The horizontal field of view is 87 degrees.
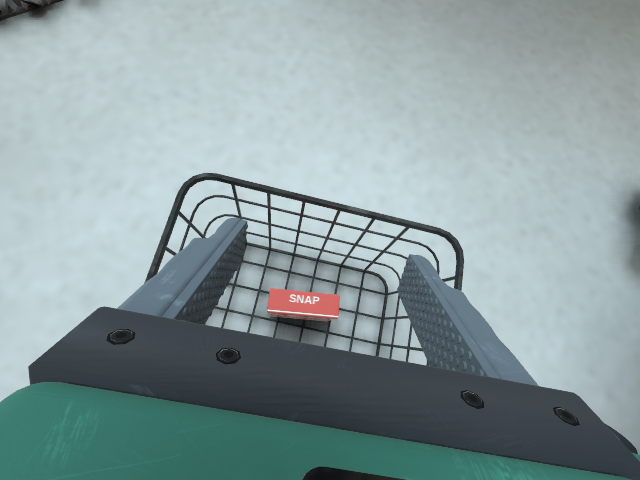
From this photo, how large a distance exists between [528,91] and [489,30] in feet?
0.387

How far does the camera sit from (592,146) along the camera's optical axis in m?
0.484

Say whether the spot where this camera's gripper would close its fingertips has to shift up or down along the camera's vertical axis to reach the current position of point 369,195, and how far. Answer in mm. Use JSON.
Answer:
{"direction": "up", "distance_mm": 66}

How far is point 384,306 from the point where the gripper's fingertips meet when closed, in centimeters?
21.9

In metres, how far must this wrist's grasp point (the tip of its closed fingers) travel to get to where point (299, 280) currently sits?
0.203

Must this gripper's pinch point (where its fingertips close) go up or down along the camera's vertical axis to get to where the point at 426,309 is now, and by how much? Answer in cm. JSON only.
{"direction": "down", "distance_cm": 2.1}

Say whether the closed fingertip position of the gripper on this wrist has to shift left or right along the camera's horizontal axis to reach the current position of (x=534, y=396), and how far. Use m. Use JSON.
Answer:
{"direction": "right", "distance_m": 0.045}

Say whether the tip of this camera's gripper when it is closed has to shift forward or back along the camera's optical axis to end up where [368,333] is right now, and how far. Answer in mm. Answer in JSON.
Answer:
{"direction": "forward", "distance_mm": 191}

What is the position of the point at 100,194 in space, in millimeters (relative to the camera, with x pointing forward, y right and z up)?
(384, -252, 52)

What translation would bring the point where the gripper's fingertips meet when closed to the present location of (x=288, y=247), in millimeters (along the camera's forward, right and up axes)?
(207, -40, 1)

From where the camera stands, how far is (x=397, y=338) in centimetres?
37.9

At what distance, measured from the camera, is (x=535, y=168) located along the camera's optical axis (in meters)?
0.462

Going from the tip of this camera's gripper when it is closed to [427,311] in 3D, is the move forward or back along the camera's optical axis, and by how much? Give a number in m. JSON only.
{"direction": "back", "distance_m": 0.041}

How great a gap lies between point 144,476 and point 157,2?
0.591m

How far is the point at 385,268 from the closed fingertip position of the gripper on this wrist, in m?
0.228

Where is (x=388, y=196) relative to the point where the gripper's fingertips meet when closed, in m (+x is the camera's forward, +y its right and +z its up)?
(0.240, 0.084, 0.065)

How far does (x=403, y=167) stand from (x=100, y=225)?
37.0 cm

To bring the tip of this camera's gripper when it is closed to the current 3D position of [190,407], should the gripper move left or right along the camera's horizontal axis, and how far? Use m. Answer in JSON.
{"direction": "left", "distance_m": 0.023}

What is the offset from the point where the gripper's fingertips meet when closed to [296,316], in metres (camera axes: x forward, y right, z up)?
(0.135, -0.025, -0.064)

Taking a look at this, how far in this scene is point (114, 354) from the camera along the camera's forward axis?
2.36 inches
